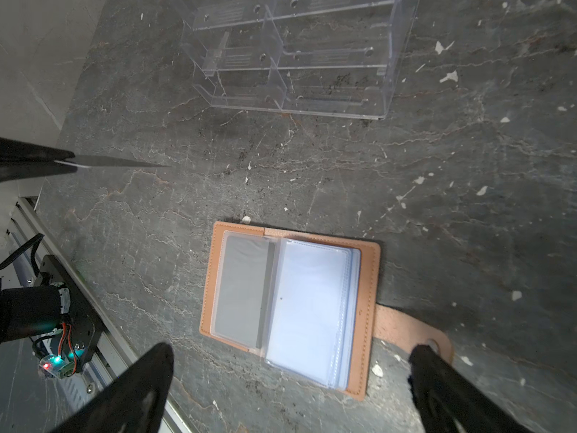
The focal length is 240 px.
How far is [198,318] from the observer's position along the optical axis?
0.253m

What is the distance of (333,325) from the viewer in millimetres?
181

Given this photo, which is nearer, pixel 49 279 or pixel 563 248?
pixel 563 248

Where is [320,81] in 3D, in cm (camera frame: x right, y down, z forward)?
(2.9, -11.5, 22.1)

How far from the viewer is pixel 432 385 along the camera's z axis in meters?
0.083

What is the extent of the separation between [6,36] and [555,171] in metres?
0.775

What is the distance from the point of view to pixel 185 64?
317 millimetres

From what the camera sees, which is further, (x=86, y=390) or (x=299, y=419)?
(x=86, y=390)

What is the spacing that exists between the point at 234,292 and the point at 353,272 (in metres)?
0.112

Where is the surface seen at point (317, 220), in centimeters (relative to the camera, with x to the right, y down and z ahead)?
(2.5, 0.3, 20.6)

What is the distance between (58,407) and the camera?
34.6 cm

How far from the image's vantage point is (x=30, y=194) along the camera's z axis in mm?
541

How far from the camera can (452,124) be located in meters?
0.168

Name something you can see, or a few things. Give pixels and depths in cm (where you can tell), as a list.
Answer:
- dark stone tabletop (485, 168): 15.6 cm
- thin dark card (119, 161)

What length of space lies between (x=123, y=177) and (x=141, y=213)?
0.233ft

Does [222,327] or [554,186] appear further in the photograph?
[222,327]

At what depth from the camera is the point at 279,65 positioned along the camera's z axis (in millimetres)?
245

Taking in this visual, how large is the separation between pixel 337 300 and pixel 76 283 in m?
0.404
